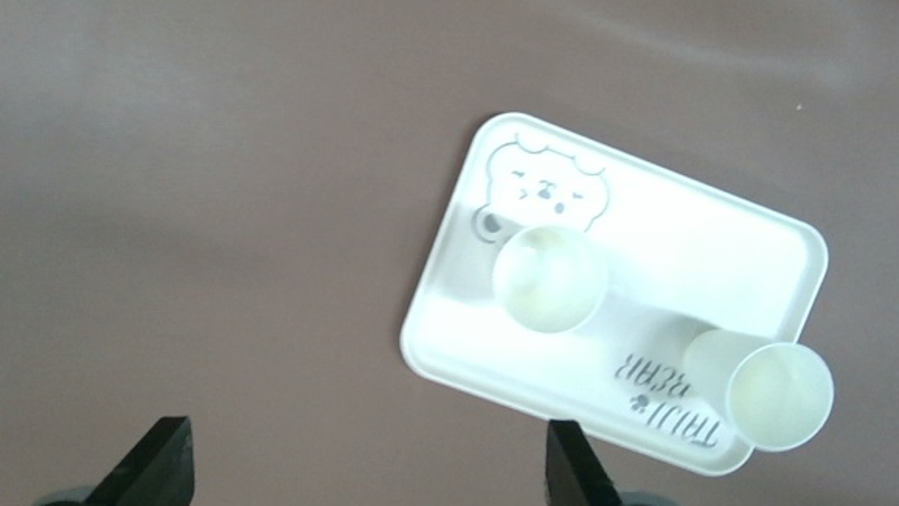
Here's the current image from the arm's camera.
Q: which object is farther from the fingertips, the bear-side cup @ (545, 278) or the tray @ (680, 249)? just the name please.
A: the tray
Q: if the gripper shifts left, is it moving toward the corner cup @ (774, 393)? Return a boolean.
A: false
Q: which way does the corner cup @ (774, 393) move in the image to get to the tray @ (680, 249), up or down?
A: up
